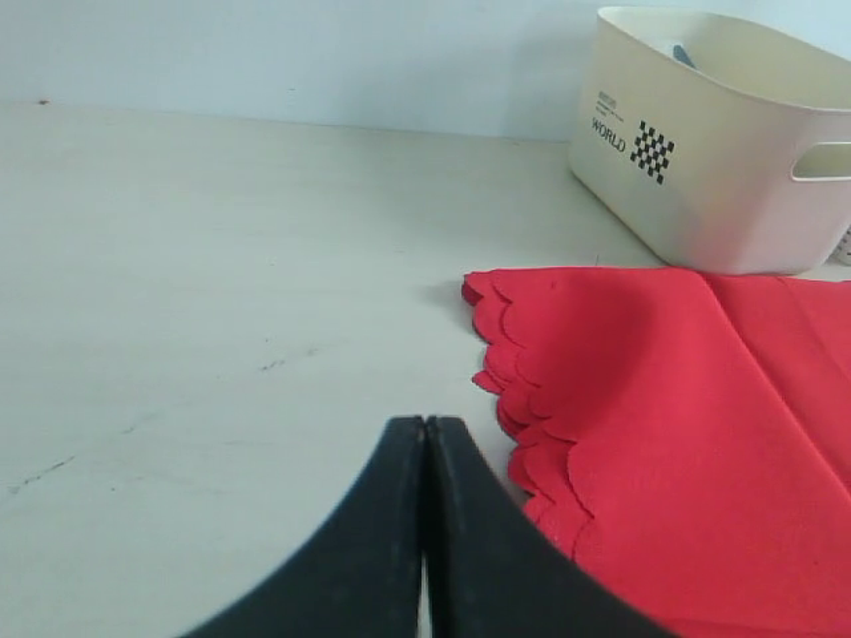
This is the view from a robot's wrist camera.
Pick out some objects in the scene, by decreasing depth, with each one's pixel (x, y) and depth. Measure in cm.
- white plastic bin: [722, 142]; 44.1 cm
- red cloth: [682, 437]; 34.9 cm

